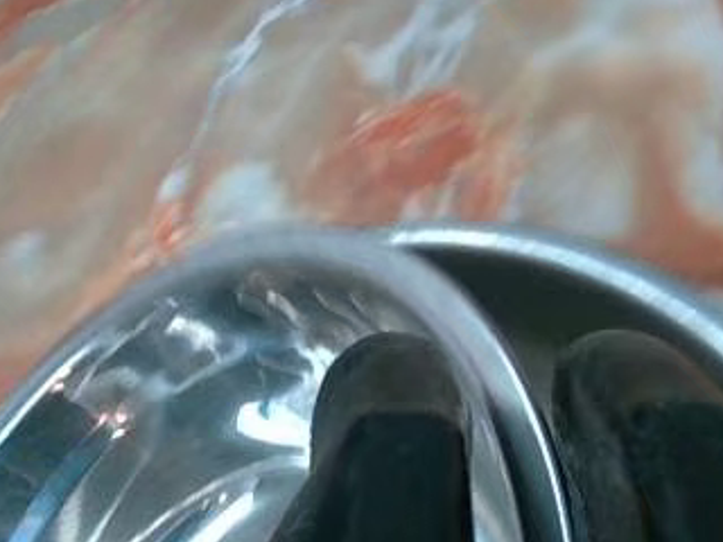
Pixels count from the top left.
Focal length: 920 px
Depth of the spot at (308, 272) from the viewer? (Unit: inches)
5.6
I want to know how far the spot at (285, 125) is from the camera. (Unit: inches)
11.4
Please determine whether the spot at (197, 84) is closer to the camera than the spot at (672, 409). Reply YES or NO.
NO
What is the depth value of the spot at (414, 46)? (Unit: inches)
11.1
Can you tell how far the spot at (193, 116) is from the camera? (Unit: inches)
12.6
